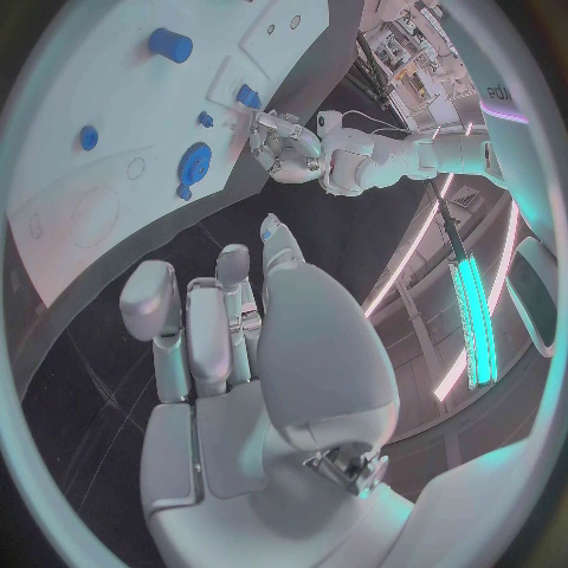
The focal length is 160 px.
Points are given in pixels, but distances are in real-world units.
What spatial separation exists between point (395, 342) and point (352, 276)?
6.722ft

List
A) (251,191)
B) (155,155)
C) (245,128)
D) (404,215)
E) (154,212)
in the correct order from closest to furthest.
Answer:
(155,155) → (154,212) → (245,128) → (251,191) → (404,215)

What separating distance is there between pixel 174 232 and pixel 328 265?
99.8cm

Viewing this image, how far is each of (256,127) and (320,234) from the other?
83.4 centimetres

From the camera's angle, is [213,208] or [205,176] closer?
[205,176]

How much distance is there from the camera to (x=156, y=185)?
0.169 metres

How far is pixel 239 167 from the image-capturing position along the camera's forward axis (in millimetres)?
388

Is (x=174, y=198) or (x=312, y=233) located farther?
(x=312, y=233)

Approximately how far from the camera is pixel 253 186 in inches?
25.39

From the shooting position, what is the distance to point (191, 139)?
0.170 m

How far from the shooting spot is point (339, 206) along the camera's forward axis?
0.946m

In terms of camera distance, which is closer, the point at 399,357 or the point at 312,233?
the point at 312,233

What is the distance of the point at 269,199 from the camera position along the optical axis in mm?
931

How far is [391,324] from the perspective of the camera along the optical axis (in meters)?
2.528

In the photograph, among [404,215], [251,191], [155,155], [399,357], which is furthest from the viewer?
[399,357]

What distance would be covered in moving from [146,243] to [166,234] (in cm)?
5.6

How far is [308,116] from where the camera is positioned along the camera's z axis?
20.06 inches

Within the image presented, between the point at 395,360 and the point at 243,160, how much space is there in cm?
298.5

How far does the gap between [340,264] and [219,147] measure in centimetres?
103.1

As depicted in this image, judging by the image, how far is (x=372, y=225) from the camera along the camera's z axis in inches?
38.69

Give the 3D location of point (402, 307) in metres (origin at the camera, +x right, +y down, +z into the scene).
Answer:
(2.255, 0.347, 2.379)

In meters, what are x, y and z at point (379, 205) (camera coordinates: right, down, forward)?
(0.691, -0.431, 0.923)

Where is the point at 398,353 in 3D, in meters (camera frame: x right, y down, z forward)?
(1.997, 0.939, 2.139)
